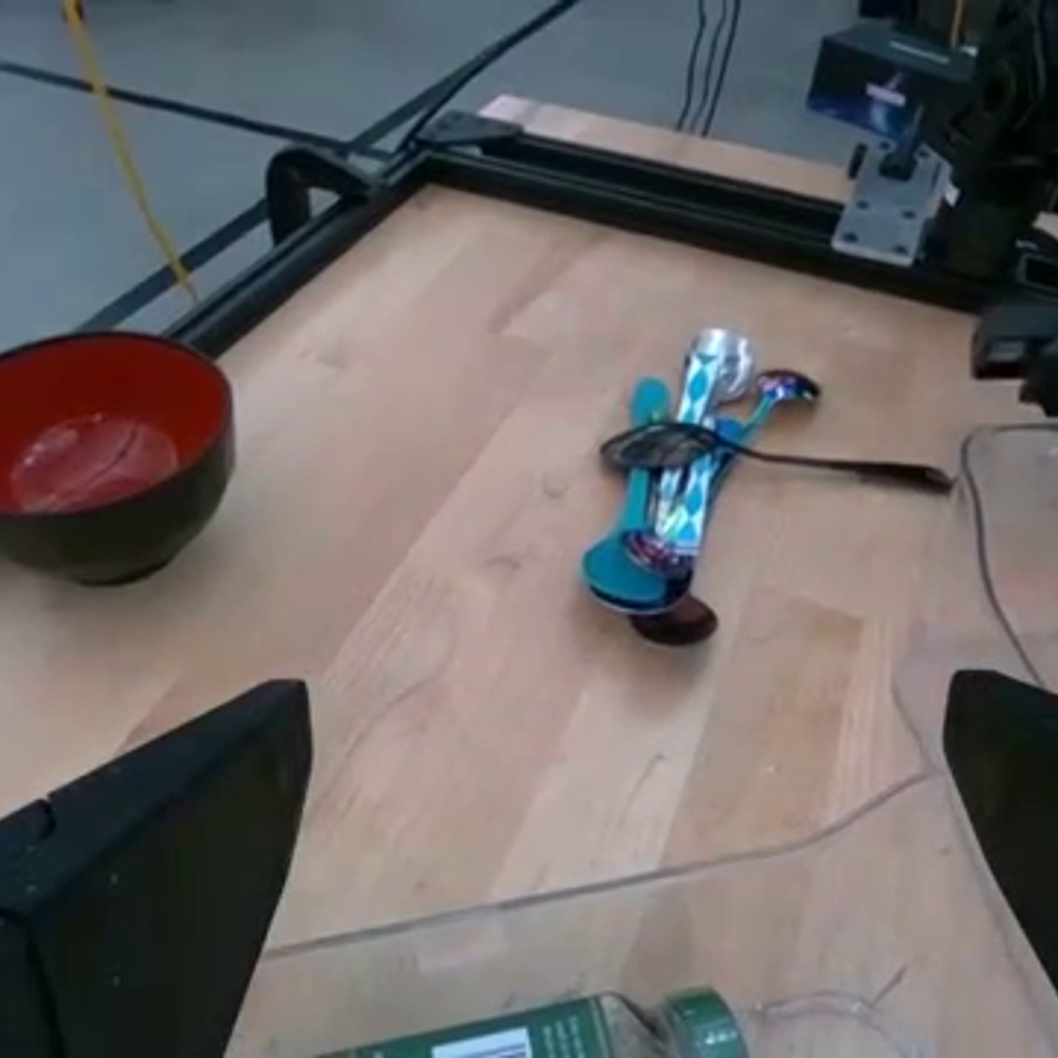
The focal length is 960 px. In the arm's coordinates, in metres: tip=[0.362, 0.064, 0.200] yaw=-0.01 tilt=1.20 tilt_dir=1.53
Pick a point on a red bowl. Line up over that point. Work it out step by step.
Red bowl: pixel (74, 454)
Spot straight below the gripper: below the image
Offset right in the image: about -0.186 m
Offset up in the image: about 0.242 m
Image right, in the arm's axes = (cos(yaw), sin(yaw)) = (cos(-0.01), sin(-0.01)) = (1.000, -0.010)
Image up, in the arm's axes = (-sin(yaw), cos(yaw)) = (0.010, 1.000)
Move = offset right * image right + offset up * image up = -0.186 * (1.000, -0.010) + 0.242 * (0.010, 1.000) = (-0.184, 0.244) m
Goal = tip + move = (0.362, 0.064) + (-0.184, 0.244) = (0.178, 0.308) m
Length of the move = sqrt((-0.184)^2 + 0.244^2) = 0.306 m
Lined up to begin with (within 0.02 m)? 0.306 >= 0.02, so no
